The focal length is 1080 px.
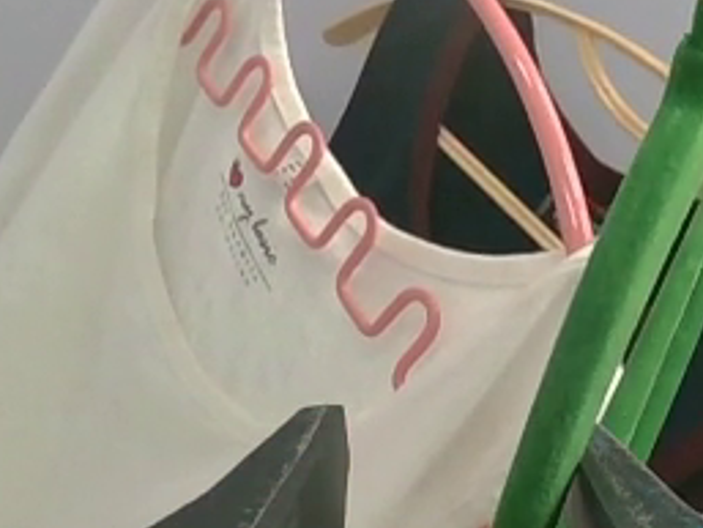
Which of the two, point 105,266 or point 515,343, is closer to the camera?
point 515,343

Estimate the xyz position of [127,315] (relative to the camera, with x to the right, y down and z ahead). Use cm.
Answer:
(-10.0, 2.4, 49.7)

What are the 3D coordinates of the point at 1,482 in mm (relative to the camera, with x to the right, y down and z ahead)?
(-163, 103, 517)

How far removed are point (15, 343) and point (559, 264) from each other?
288mm

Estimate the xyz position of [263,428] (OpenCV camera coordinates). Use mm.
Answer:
(-34, 66, 432)

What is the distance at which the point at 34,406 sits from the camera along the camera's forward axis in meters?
0.514

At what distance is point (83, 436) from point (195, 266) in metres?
0.096

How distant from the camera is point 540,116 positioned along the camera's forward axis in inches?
13.86

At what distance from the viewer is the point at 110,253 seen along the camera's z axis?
0.505m

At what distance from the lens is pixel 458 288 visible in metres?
0.376

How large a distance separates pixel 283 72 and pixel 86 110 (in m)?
0.099

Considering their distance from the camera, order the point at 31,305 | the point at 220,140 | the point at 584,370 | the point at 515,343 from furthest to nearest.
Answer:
the point at 31,305 → the point at 220,140 → the point at 515,343 → the point at 584,370

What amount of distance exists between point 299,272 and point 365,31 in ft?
0.871

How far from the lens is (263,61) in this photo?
0.460m

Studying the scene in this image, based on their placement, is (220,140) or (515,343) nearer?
(515,343)

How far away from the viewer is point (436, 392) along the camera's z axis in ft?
1.179

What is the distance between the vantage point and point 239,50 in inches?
18.84

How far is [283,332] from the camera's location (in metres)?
0.435

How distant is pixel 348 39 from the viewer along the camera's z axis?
0.660m

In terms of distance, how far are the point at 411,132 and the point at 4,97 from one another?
1.047 ft

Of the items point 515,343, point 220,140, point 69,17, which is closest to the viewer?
point 515,343

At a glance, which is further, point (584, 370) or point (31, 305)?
point (31, 305)

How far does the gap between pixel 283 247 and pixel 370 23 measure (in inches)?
9.96
